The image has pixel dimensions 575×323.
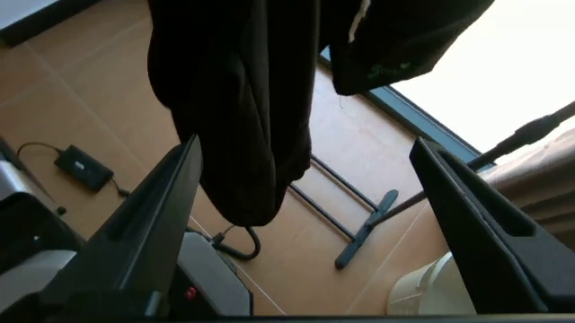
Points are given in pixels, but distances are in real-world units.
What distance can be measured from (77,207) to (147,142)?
1.217 feet

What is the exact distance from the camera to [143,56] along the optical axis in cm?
144.7

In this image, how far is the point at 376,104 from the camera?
1425 mm

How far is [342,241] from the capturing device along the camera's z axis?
1201mm

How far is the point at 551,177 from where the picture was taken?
812 mm

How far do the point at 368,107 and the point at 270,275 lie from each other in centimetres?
90.2

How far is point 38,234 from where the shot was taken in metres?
0.321

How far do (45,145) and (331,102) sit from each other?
1.299 m

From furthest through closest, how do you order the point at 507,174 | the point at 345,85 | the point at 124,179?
the point at 124,179 > the point at 507,174 > the point at 345,85

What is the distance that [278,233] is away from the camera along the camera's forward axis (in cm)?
120.5

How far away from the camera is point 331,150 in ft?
4.409

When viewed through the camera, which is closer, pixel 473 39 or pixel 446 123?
pixel 473 39

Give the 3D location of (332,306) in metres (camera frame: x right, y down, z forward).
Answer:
(0.187, 0.548, 1.114)

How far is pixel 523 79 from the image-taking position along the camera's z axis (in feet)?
3.223

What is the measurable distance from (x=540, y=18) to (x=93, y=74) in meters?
1.751

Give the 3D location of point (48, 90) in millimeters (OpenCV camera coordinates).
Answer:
(-1099, -344, 1356)

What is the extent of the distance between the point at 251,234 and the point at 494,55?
3.608 feet

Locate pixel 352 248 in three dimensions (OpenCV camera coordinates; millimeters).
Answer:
(274, 342, 1166)

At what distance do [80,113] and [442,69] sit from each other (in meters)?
1.590

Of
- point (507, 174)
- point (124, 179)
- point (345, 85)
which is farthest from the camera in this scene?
point (124, 179)

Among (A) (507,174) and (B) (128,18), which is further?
(B) (128,18)

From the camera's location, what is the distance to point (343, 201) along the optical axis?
1261 mm
